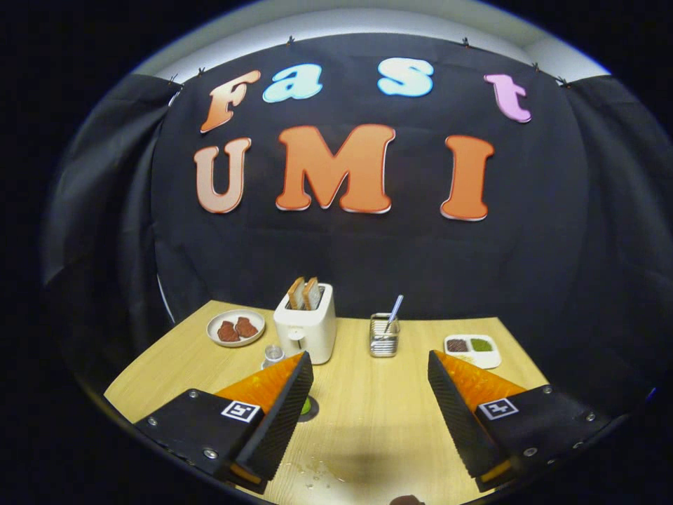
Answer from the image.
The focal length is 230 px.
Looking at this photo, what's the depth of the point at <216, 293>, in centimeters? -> 90.5 centimeters
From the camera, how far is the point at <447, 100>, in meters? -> 0.509 meters
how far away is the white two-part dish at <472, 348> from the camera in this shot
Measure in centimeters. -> 46.5 centimeters
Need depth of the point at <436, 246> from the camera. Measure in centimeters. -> 62.1 centimeters
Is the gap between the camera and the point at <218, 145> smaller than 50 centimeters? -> no
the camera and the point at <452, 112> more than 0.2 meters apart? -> yes
